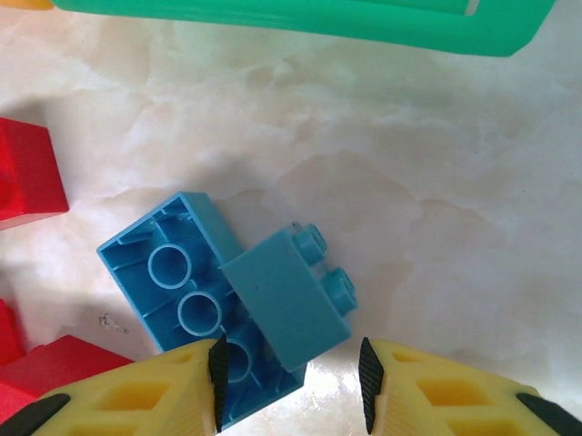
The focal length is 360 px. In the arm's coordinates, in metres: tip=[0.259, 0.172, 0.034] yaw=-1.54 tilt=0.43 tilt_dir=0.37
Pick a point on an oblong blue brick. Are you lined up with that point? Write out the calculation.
Oblong blue brick: pixel (182, 282)
Where the gripper would land: (293, 356)
Offset right in the picture ≈ -0.035 m
Offset up in the picture ≈ 0.016 m
Picture right, in the arm's axes = (cos(yaw), sin(yaw)) = (cos(-1.54), sin(-1.54)) = (0.031, -1.000)
Picture up, in the arm's axes = (-sin(yaw), cos(yaw)) = (1.000, 0.031)
Move = offset right × picture right + offset up × picture up = -0.035 × (0.031, -1.000) + 0.016 × (1.000, 0.031) = (0.015, 0.035) m
New position = tip + move = (0.259, 0.172) + (0.015, 0.035) = (0.274, 0.207) m
Distance to move = √(0.015² + 0.035²) = 0.038 m
Lined up (within 0.02 m)? 0.038 ≥ 0.02, so no
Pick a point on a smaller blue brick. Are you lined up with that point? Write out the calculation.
Smaller blue brick: pixel (286, 301)
Where the gripper would land: (293, 356)
Offset right in the picture ≈ -0.002 m
Offset up in the picture ≈ 0.015 m
Picture right, in the arm's axes = (cos(yaw), sin(yaw)) = (cos(-1.54), sin(-1.54)) = (0.031, -1.000)
Picture up, in the arm's axes = (-sin(yaw), cos(yaw)) = (1.000, 0.031)
Move = offset right × picture right + offset up × picture up = -0.002 × (0.031, -1.000) + 0.015 × (1.000, 0.031) = (0.015, 0.002) m
New position = tip + move = (0.259, 0.172) + (0.015, 0.002) = (0.274, 0.174) m
Distance to move = √(0.015² + 0.002²) = 0.015 m
Lined up (within 0.02 m)? 0.015 < 0.02, so yes
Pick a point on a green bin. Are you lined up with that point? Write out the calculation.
Green bin: pixel (319, 18)
Where the gripper would land: (293, 356)
Offset right in the picture ≈ 0.008 m
Offset up in the picture ≈ 0.083 m
Picture right, in the arm's axes = (cos(yaw), sin(yaw)) = (cos(-1.54), sin(-1.54)) = (0.031, -1.000)
Picture up, in the arm's axes = (-sin(yaw), cos(yaw)) = (1.000, 0.031)
Move = offset right × picture right + offset up × picture up = 0.008 × (0.031, -1.000) + 0.083 × (1.000, 0.031) = (0.083, -0.005) m
New position = tip + move = (0.259, 0.172) + (0.083, -0.005) = (0.342, 0.167) m
Distance to move = √(0.083² + (-0.005)²) = 0.083 m
Lined up (within 0.02 m)? 0.083 ≥ 0.02, so no
